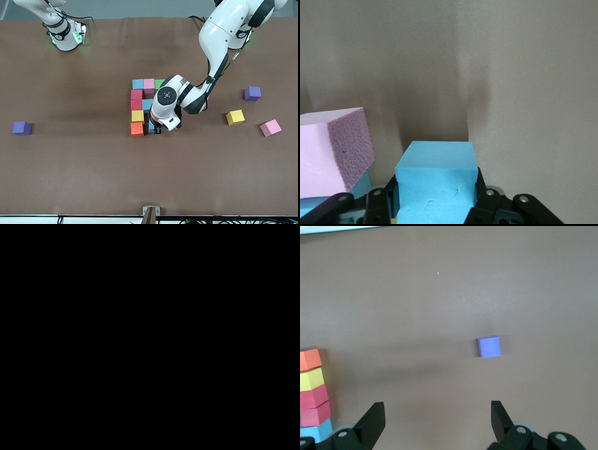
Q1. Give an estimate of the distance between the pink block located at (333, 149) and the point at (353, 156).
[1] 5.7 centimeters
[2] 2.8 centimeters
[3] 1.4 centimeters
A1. 2

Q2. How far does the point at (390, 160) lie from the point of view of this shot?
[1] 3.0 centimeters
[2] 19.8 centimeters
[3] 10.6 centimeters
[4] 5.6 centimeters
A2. 2

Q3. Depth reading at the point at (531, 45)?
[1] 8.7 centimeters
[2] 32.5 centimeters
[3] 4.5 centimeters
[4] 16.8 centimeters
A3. 4

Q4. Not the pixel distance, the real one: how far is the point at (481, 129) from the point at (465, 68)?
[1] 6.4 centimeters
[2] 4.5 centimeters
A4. 1

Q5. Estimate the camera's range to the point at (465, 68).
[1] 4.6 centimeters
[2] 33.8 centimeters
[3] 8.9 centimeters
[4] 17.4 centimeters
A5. 4

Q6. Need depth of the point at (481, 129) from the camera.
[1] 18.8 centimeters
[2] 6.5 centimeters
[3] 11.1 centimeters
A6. 1

